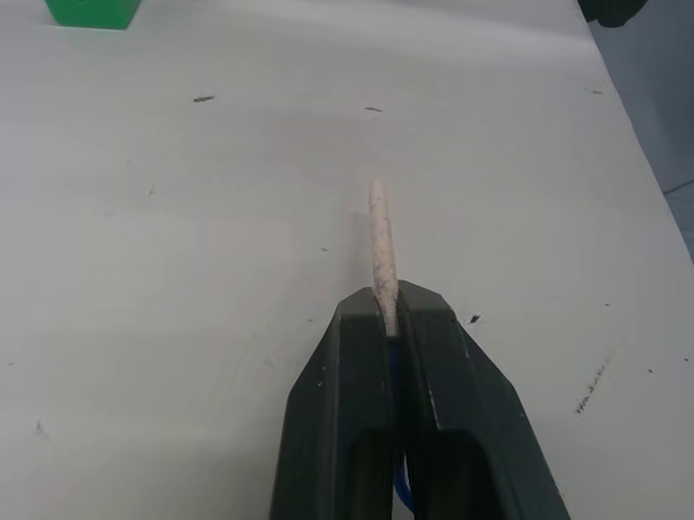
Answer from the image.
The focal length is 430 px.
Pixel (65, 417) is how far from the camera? Looks like 9.0 centimeters.
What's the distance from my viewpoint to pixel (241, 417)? Estimated at 9.3 centimeters.
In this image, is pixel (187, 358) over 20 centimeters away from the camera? no
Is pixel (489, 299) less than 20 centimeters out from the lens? yes
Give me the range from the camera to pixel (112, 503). Maybe 8.2 centimeters.
